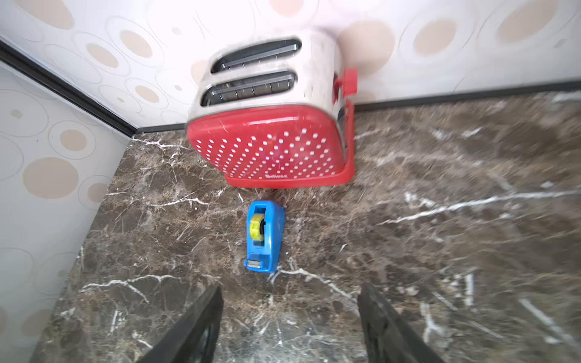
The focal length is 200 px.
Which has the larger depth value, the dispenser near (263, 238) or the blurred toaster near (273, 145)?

the dispenser

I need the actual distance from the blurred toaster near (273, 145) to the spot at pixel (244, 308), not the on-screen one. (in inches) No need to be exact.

11 inches

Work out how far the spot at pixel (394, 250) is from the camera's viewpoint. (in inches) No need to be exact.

13 inches

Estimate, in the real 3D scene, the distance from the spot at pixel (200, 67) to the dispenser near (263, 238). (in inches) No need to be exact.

15 inches

